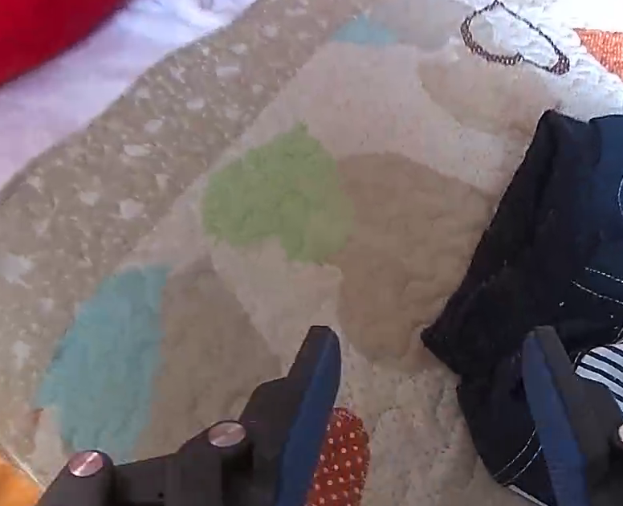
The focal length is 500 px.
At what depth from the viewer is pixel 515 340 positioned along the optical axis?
0.20 meters

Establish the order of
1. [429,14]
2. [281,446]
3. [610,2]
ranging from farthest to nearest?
1. [610,2]
2. [429,14]
3. [281,446]

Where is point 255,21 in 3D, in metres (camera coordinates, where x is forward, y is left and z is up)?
(0.355, 0.051, 0.177)

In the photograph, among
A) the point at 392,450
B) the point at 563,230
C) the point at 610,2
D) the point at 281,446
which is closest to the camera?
the point at 281,446

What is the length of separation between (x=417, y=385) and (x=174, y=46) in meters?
0.29

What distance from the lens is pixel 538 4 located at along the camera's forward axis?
0.42 metres

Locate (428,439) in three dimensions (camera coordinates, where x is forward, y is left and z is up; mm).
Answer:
(197, -46, -81)

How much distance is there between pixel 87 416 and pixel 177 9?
322mm

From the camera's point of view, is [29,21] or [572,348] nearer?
[572,348]

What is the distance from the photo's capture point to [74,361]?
0.20 meters

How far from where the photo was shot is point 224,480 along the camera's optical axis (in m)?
0.07

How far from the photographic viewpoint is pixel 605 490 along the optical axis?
0.06 metres

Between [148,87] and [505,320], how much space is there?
0.855ft

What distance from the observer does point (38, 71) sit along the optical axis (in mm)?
336

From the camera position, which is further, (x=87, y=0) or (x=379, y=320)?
(x=87, y=0)

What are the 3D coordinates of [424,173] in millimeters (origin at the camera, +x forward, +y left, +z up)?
(278, -65, 46)

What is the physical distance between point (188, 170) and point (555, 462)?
23.8 centimetres

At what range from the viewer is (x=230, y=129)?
0.29 metres

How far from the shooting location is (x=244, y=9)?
374mm

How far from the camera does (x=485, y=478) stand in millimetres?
186

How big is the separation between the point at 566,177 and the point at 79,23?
36.9 centimetres

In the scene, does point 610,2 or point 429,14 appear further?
point 610,2

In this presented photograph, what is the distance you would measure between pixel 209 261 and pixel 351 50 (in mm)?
197
